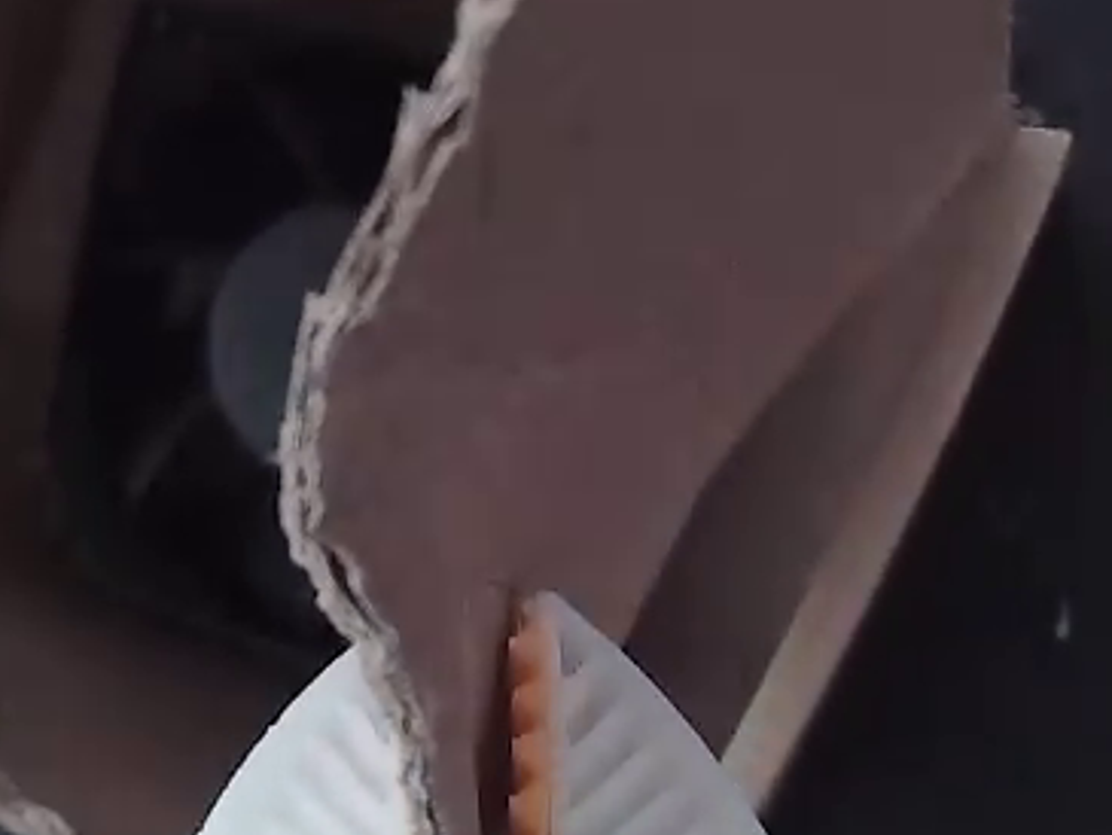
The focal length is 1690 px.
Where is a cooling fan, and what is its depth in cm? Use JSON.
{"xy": [208, 348], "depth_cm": 25.2}
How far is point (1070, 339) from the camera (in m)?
0.239
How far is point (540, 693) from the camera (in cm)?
12.9
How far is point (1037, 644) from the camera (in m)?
0.242
